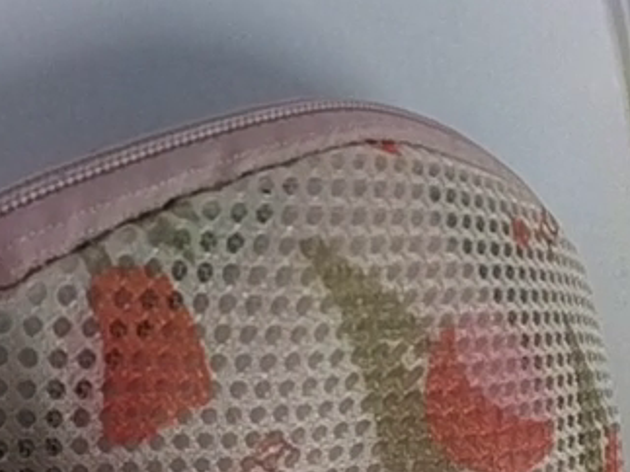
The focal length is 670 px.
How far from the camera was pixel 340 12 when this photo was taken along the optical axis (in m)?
0.134

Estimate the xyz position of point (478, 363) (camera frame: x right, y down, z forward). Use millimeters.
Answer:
(27, 21, 108)

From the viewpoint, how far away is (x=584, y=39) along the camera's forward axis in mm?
210

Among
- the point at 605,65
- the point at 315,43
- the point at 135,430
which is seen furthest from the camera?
the point at 605,65

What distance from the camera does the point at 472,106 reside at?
166 mm

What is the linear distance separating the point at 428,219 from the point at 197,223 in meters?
0.038

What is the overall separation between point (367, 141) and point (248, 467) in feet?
0.166

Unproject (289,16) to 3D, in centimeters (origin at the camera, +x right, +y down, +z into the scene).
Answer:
(-0.5, -4.3, 12.5)

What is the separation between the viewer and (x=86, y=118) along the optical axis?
0.099 meters

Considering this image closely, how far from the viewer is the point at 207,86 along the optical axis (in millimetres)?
114

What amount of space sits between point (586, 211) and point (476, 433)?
0.422 ft

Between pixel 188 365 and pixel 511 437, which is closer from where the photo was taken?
pixel 188 365

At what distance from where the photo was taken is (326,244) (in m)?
0.096

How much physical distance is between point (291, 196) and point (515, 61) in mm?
114

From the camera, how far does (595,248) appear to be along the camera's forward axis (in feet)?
0.711

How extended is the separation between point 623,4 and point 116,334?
9.29 inches

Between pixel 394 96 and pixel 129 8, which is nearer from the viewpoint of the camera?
pixel 129 8

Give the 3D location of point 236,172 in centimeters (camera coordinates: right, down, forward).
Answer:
(-1.0, -0.9, 8.9)

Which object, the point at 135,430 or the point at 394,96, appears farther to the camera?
the point at 394,96

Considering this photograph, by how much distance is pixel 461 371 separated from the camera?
10.6 centimetres

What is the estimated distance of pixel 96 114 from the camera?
0.100 metres

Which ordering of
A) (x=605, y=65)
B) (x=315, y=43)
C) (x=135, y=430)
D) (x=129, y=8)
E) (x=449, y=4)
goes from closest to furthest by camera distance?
(x=135, y=430)
(x=129, y=8)
(x=315, y=43)
(x=449, y=4)
(x=605, y=65)

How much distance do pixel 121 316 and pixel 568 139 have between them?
164 millimetres
